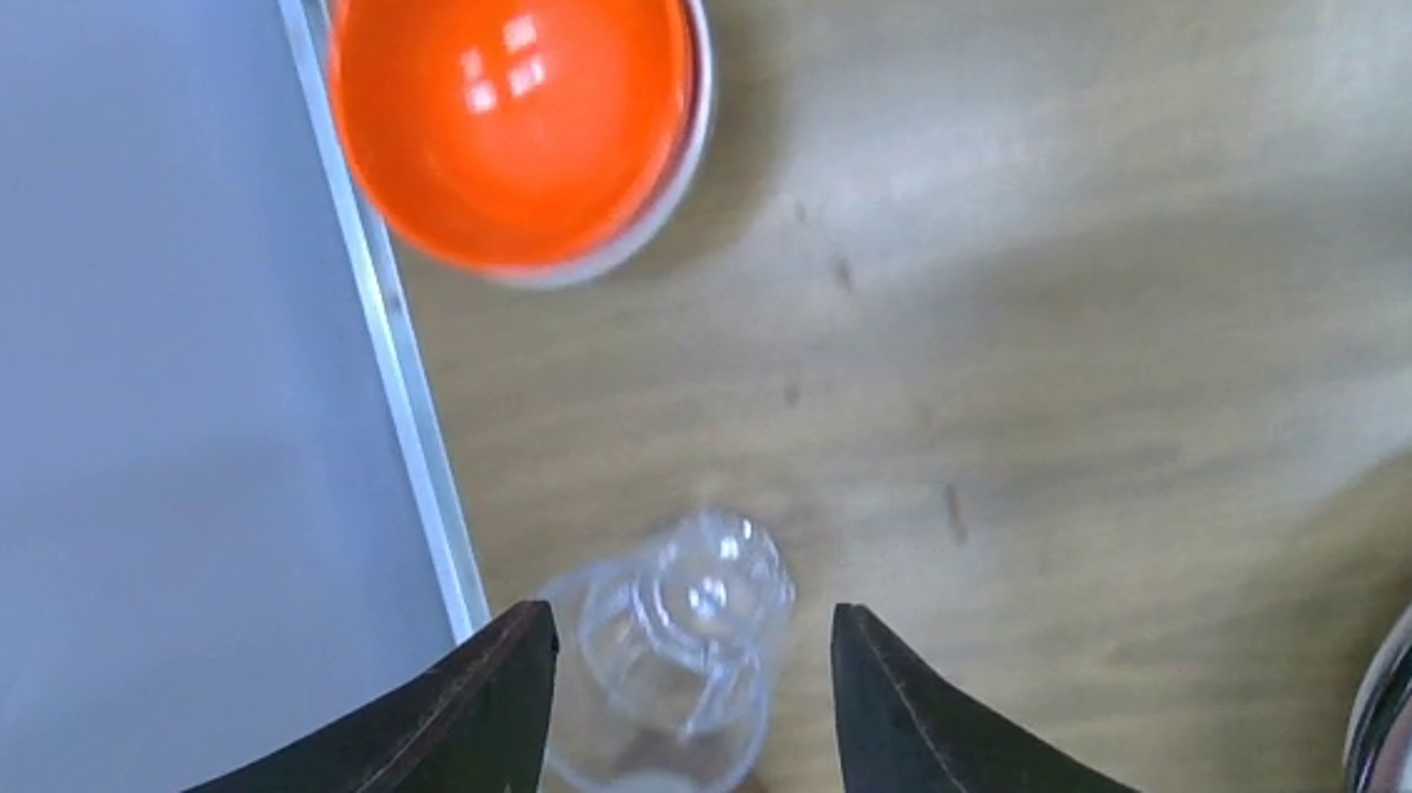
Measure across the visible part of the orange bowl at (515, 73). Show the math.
Real size ≈ 11.4 cm
Edge pixels: (330, 86), (714, 86)
Size in the image = 714 - 330 = 384 px
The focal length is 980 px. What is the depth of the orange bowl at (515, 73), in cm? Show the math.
Depth = focal length × real size / size in the image = 980 × 11.4 / 384 = 29.1 cm
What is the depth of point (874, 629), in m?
0.127
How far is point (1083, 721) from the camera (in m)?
0.361
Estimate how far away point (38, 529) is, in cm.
28.1
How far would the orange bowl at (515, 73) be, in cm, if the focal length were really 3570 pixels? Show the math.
Depth = focal length × real size / size in the image = 3570 × 11.4 / 384 = 106.0 cm
